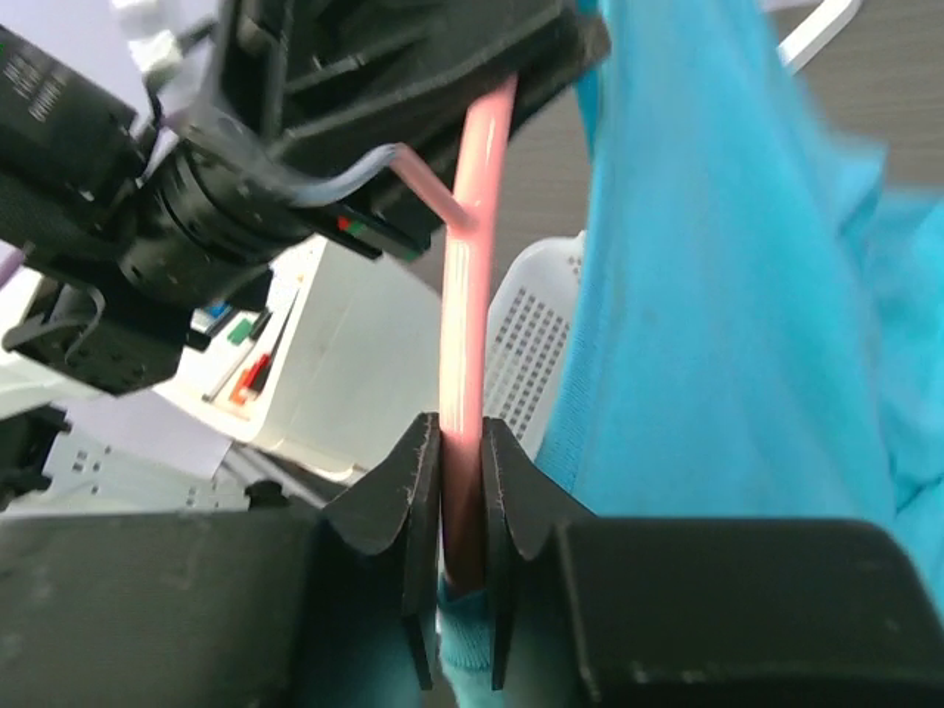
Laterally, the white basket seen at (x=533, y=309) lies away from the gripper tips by 6.0cm to the right.
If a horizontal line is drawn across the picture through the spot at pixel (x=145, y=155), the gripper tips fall below it.
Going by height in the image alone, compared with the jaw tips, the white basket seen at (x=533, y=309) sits higher.
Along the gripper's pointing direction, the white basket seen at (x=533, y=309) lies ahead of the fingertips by 31.9cm.
